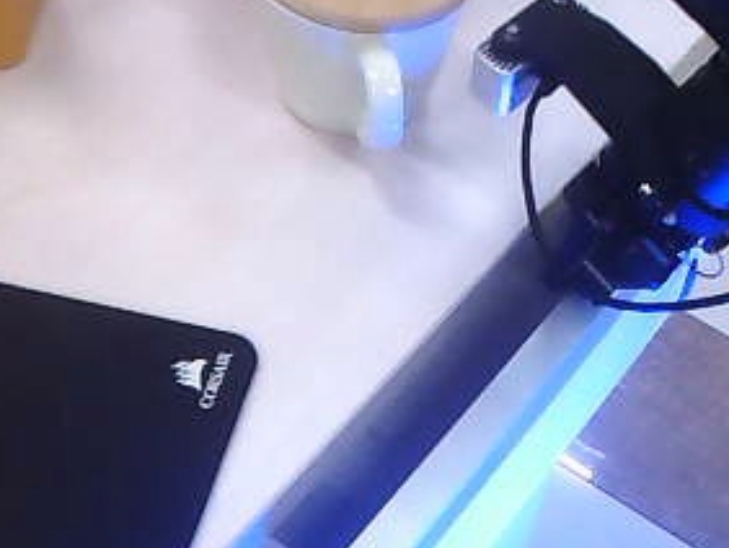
Check whether the distance from the camera to the point at 295,55 is below 26 centimetres. Answer yes or no.
no
What's the length of the vector from the point at 541,513 to the point at 559,401? Reply in plain English.
It's about 78.6 centimetres.
Can you tell how far the point at 339,321 is from the camera? Reply in plain English.
It's about 51.8 centimetres away.
What's the as-the-crow-flies distance from the point at 551,71 to the point at 295,55? Reply in plain English.
About 12.2 centimetres apart.
Does the point at 608,112 appear deeper in the image than the point at 541,513? Answer yes or no.
no
How much more depth does the point at 559,401 have than the point at 112,445? Reply in plain English.
Around 7.7 centimetres deeper.
Compute the norm of the vector from the point at 339,321 to the point at 112,445. Reply in plain English.
Just about 11.2 centimetres.
Estimate how far from the lens the point at 551,71 is. Reply in plain English.
The camera is 50.0 centimetres from the point at 551,71.
